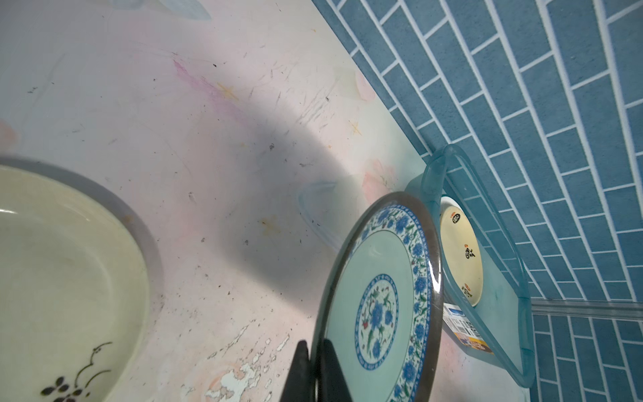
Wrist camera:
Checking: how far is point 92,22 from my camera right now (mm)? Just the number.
175
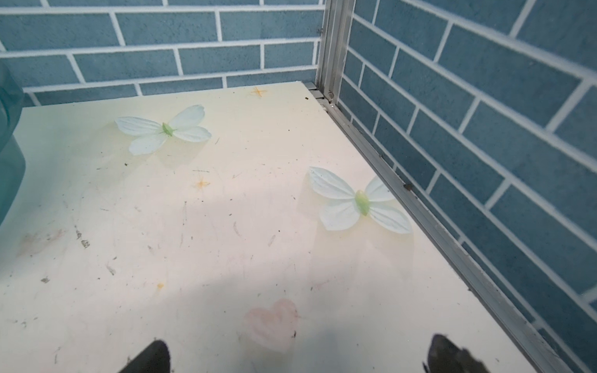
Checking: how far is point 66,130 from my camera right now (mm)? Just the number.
302
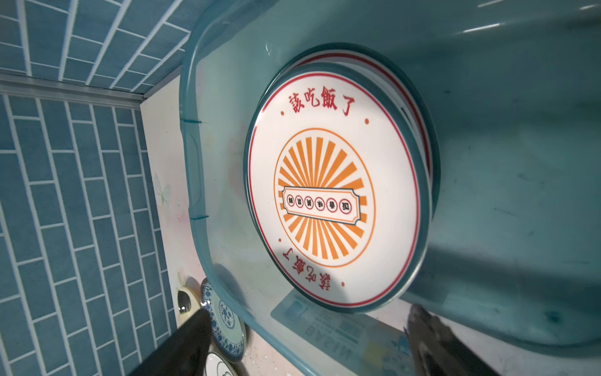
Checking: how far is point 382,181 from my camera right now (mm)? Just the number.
140
